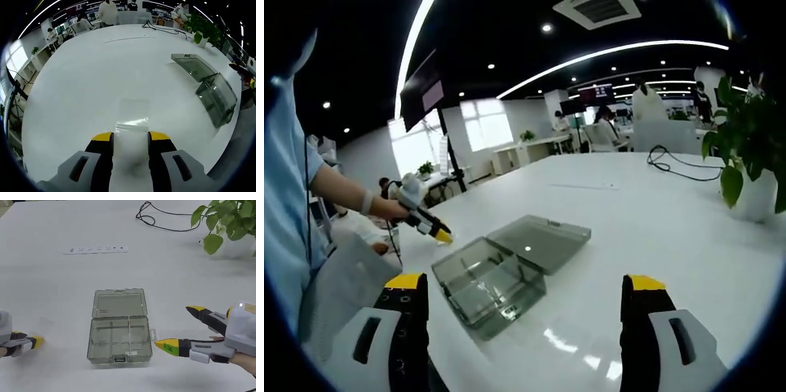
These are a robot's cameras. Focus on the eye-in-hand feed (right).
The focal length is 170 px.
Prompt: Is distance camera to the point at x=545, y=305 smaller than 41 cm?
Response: yep

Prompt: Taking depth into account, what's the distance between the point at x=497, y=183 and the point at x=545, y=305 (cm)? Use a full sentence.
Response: In the real scene, the point at x=497, y=183 and the point at x=545, y=305 are separated by 77.1 cm, point to point.

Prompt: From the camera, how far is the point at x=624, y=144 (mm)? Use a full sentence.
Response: The camera sees the point at x=624, y=144 at a depth of 1815 mm.

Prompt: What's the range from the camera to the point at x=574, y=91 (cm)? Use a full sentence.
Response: Seen from the camera, the point at x=574, y=91 lies at a depth of 520.0 cm.

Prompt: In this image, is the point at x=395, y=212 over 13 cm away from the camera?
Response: yep

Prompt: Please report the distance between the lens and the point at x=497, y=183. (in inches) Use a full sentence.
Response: From the lens, the point at x=497, y=183 is about 35.8 in away.

